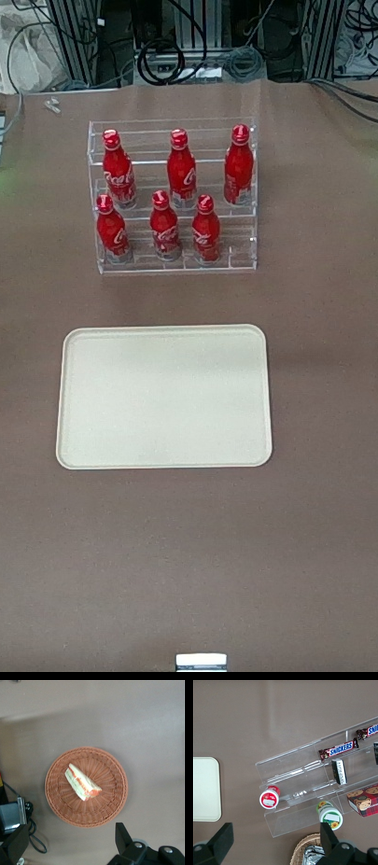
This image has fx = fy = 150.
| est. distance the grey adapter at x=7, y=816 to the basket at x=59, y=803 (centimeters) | 19.1 |
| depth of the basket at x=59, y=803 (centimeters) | 56.2 |
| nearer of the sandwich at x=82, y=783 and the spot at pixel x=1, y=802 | sandwich at x=82, y=783 |
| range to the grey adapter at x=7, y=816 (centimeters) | 53.8 |
